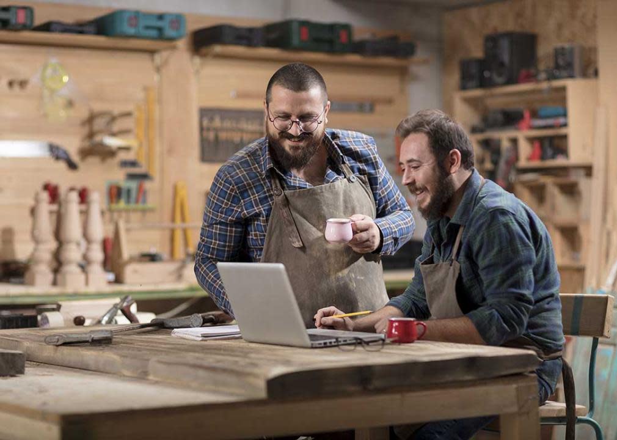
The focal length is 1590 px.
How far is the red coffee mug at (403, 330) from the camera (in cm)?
427.2
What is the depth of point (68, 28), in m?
9.753
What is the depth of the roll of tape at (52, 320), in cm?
610.7
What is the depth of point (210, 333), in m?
4.745
